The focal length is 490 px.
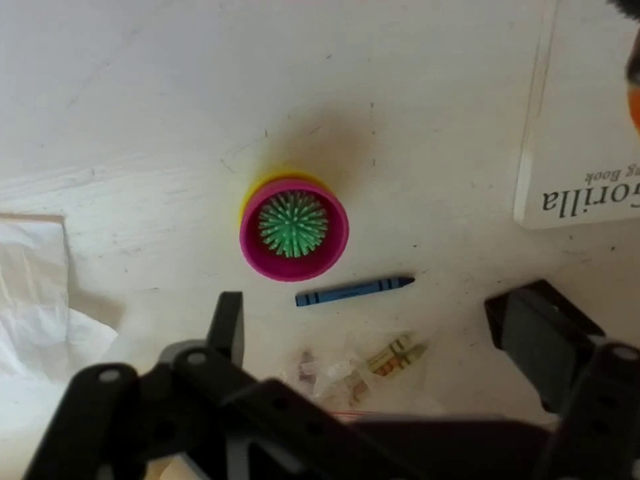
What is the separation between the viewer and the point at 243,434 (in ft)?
0.295

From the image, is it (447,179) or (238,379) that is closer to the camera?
(238,379)

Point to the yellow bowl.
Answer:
[282,173]

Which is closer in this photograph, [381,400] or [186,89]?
[186,89]

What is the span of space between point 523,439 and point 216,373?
63mm

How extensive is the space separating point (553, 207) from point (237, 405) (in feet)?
0.978

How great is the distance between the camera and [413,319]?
14.69 inches

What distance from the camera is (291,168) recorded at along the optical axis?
0.302 meters

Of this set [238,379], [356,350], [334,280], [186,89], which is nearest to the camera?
[238,379]

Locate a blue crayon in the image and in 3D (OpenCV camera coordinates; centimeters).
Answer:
(355,291), at (2.5, 3.6, 34.5)

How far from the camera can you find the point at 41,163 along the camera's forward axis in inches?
10.76

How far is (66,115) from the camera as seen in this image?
26.4cm

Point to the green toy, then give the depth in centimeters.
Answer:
(294, 225), 26.8 centimeters

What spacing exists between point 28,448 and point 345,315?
0.887 ft

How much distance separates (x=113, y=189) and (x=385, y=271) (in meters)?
0.189

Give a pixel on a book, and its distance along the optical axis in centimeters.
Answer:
(609, 193), 33.4 centimeters

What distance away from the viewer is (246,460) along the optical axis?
0.315 ft

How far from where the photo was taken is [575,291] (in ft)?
1.258

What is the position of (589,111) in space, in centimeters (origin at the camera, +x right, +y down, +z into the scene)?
(16.1, -7.7, 30.7)

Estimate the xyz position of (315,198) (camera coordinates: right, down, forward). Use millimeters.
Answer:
(-3, -23, 265)

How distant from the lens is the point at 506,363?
0.409m

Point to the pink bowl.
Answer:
[289, 269]
